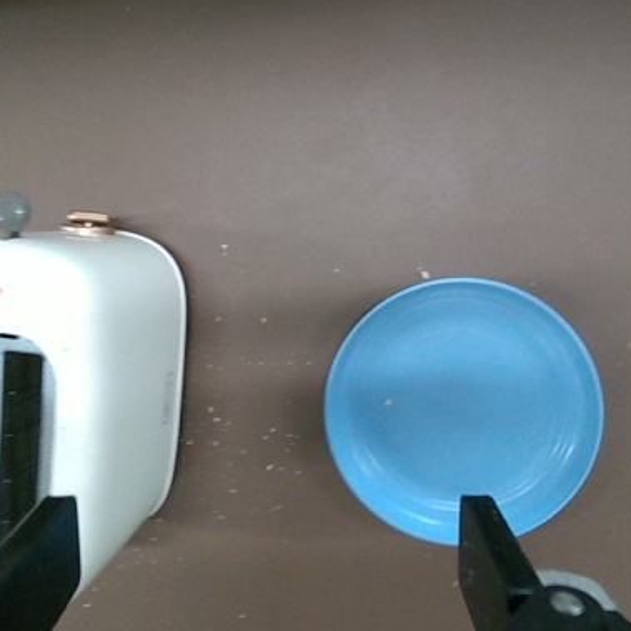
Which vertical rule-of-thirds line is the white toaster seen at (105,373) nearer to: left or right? left
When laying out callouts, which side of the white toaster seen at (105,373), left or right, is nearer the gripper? right
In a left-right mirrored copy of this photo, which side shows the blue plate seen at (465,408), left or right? left
